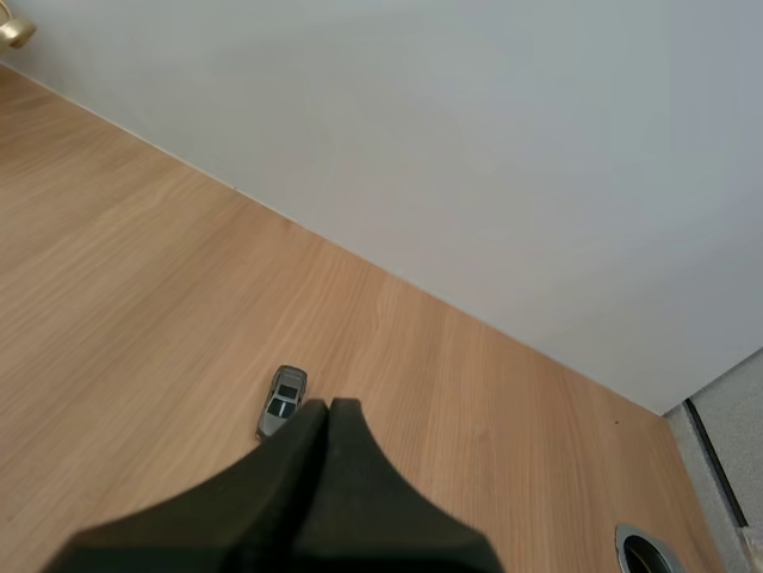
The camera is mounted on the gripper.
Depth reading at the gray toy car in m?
0.348 meters
